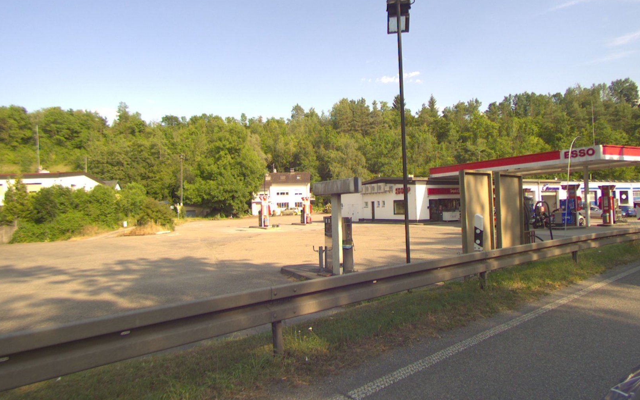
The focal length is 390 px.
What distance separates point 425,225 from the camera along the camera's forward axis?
34.6 m

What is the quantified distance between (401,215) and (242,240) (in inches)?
847

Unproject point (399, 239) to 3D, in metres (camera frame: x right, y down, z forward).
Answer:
(4.36, 2.09, 21.76)

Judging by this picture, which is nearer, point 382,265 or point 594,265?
point 594,265

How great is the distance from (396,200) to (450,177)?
5.77m

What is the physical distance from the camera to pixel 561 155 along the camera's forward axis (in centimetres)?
2787

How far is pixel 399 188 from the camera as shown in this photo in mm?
40319

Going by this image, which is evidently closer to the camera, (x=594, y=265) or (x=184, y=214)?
(x=594, y=265)

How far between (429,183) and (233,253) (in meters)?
26.7

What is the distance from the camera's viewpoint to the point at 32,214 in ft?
134

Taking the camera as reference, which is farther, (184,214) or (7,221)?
(184,214)

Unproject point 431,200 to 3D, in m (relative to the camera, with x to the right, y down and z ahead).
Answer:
(12.22, 0.04, 43.36)

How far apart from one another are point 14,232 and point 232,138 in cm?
3757

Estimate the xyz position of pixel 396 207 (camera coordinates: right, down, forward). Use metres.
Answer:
(7.93, 0.70, 41.09)

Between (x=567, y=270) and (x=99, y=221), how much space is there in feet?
146

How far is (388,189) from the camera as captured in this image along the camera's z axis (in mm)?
41690

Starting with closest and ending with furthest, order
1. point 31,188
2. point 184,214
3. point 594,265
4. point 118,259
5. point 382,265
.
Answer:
point 594,265, point 382,265, point 118,259, point 31,188, point 184,214

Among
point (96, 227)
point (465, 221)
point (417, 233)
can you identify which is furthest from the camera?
point (96, 227)

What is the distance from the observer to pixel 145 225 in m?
35.4

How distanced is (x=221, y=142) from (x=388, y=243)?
53.6 m

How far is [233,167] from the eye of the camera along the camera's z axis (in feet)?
236

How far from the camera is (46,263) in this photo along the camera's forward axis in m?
14.5

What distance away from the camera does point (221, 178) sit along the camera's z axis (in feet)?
216
